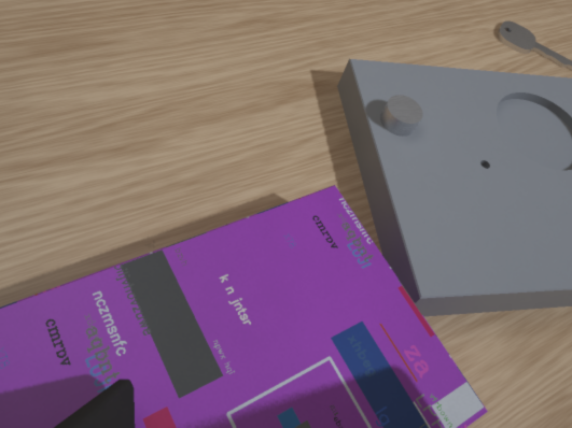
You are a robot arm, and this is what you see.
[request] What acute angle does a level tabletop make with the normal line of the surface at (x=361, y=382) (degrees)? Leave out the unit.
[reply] 90
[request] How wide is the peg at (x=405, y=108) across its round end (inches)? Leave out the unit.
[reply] 0.6
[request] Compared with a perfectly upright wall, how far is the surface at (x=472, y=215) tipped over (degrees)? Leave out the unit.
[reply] 90
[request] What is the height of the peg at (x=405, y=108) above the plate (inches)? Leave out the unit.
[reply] 0.3
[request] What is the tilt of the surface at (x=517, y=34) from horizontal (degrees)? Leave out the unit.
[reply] 0
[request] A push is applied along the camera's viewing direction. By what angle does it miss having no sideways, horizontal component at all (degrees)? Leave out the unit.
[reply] 35
